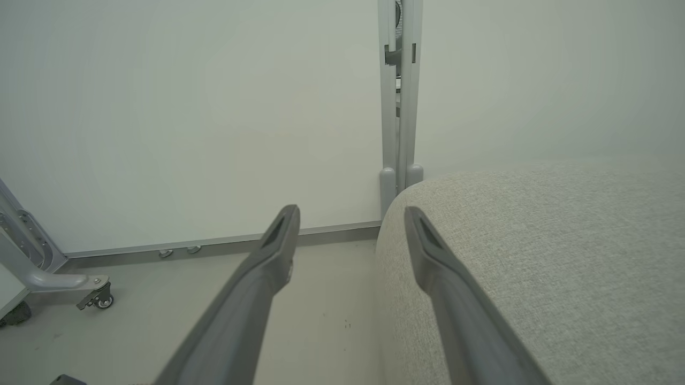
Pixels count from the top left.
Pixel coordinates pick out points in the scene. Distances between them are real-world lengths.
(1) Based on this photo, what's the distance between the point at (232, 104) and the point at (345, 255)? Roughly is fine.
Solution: 46 cm
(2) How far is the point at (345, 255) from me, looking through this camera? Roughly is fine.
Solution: 72 cm
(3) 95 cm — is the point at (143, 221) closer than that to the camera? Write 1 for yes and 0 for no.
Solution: 1
